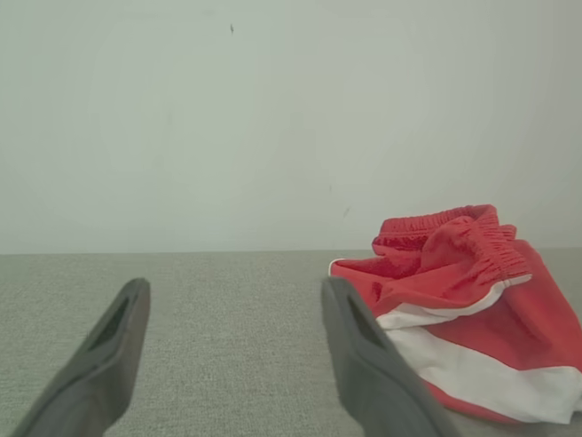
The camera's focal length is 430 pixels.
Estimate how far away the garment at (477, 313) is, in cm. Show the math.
Actual size: about 19.2 cm
Endpoints: (395, 217), (569, 421)
Size in the image = sqrt((569 - 395)^2 + (421 - 217)^2) = 268 px
Distance from the camera = focal length * actual size / size in the image = 430 * 19.2 / 268 = 30.8 cm
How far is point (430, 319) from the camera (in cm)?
28.5
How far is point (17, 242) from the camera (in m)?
0.64
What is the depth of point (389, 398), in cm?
7.5
